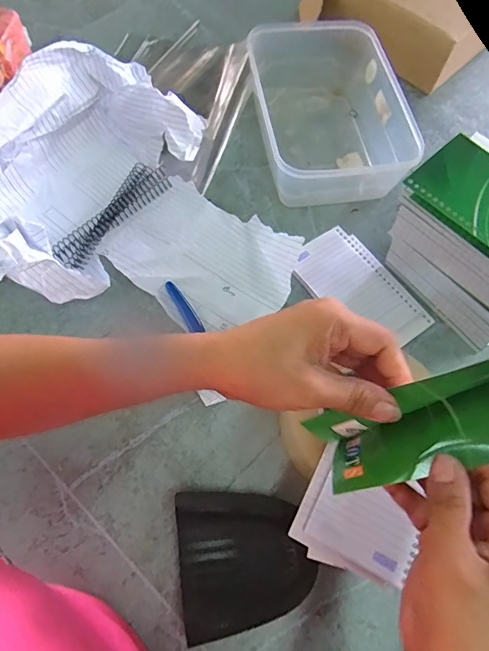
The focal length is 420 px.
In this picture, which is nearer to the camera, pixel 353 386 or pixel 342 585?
pixel 353 386

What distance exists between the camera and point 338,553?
29.9 cm

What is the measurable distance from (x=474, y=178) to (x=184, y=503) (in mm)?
351

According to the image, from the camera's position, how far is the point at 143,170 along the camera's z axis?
479 mm

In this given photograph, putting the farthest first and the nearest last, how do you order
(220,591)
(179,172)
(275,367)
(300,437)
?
(179,172) > (300,437) > (220,591) > (275,367)

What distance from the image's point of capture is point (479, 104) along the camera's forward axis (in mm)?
590

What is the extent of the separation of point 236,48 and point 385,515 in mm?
599

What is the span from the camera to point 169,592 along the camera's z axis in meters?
0.331

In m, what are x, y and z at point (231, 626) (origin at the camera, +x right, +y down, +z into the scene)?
(-0.010, 0.216, 0.301)

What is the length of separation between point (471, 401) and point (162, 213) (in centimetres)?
36.2

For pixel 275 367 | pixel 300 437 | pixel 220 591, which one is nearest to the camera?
pixel 275 367

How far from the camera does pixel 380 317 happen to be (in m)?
0.427

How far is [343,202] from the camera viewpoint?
19.18 inches

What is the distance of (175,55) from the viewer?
1.956 feet

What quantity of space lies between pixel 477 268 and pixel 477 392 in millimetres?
166

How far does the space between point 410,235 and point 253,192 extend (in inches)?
7.51

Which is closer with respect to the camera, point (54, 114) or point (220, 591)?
point (220, 591)

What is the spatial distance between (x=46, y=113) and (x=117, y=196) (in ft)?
0.328

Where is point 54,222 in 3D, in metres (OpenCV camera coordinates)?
(-0.204, -0.111, 0.452)

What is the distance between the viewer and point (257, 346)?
22.9cm

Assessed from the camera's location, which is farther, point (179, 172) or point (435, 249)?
point (179, 172)

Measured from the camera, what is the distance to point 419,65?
0.565 m

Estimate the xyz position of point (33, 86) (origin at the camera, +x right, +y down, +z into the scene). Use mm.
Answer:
(-198, -224, 394)
